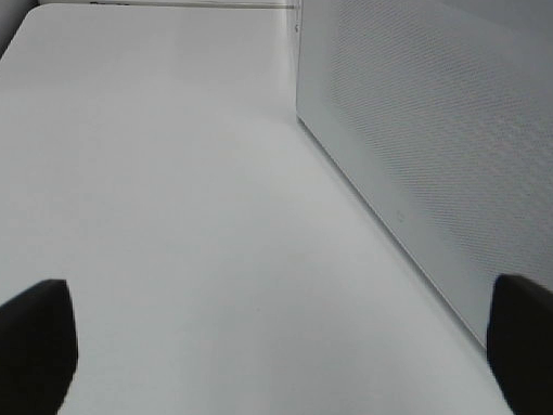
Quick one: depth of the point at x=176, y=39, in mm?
616 mm from the camera.
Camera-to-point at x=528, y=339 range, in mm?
Its depth is about 106 mm.
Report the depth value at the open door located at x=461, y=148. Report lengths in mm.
The depth is 313 mm.
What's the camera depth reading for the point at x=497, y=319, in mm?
It's roughly 119 mm from the lens.
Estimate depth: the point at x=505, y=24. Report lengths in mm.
Around 250 mm.
